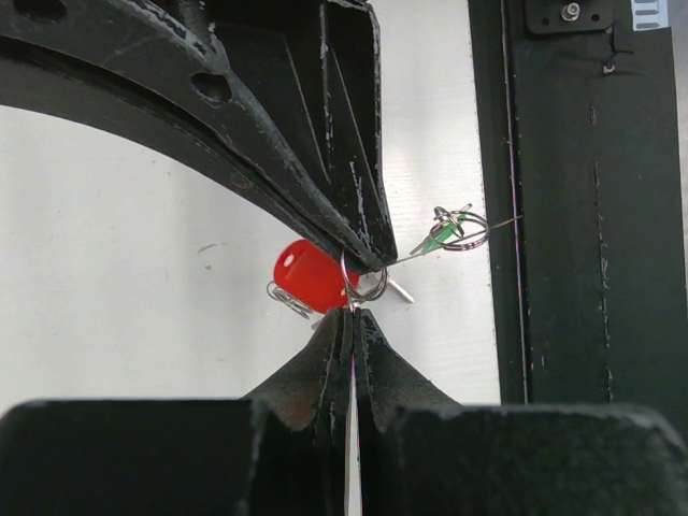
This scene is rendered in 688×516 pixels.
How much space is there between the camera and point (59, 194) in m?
0.406

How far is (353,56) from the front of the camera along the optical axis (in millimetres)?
145

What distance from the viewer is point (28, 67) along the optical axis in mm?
97

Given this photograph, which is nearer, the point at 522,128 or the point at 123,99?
the point at 123,99

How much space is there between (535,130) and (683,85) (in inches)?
4.96

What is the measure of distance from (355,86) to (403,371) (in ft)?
0.310

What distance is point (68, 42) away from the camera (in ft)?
0.300

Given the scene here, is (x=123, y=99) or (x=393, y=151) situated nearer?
(x=123, y=99)

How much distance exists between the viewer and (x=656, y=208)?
0.371 metres

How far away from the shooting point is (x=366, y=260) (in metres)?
0.151

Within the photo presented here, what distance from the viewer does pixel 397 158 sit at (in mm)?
385

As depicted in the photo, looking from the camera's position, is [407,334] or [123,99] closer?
[123,99]

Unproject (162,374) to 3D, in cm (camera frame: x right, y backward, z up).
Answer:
(-15.3, -39.9, -9.9)

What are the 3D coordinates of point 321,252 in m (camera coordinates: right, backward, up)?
(-0.007, -0.156, 0.002)

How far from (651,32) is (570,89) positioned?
81 millimetres

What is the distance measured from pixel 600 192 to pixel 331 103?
312mm

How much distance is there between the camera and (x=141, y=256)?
401 millimetres
